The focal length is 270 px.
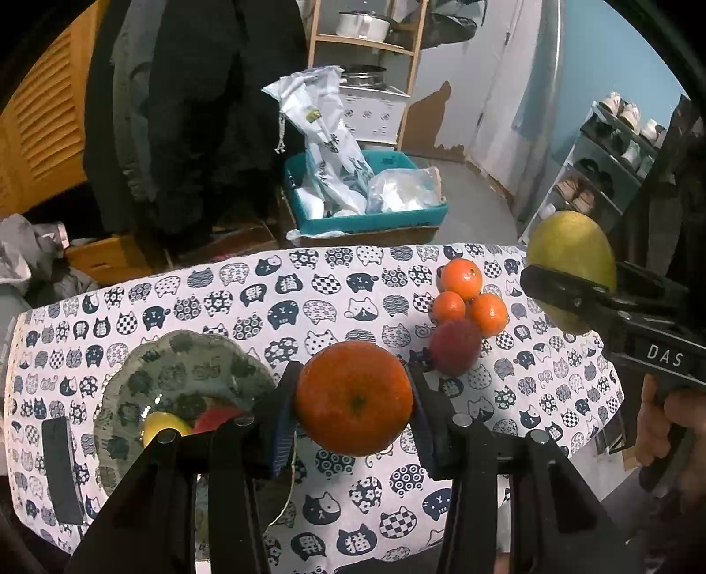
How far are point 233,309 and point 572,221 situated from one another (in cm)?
36.1

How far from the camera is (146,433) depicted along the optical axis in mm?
182

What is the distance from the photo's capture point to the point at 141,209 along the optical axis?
17.50 inches

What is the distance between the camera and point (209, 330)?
0.314 meters

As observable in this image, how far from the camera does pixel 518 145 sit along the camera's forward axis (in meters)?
1.283

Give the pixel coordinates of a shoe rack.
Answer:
(618,168)

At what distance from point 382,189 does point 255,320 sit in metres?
0.407

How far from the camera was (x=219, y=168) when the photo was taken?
0.501m

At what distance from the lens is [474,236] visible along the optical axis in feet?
3.828

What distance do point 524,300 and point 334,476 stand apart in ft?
1.456

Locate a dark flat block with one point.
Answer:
(62, 470)

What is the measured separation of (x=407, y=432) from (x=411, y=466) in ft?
0.130

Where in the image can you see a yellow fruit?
(163,423)

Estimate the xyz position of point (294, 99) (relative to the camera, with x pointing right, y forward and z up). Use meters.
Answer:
(-0.101, 0.383, 0.356)

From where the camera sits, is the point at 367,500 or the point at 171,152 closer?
the point at 367,500

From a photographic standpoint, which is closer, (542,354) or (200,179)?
(542,354)

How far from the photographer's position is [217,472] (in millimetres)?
51

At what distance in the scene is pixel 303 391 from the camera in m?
0.086

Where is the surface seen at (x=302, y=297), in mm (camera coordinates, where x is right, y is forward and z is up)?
(-61, 334, 0)

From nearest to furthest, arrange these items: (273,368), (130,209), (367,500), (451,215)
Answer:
(367,500) → (273,368) → (130,209) → (451,215)

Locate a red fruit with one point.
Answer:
[216, 417]

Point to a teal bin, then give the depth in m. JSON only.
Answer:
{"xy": [366, 221], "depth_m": 0.522}

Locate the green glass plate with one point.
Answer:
(185, 367)
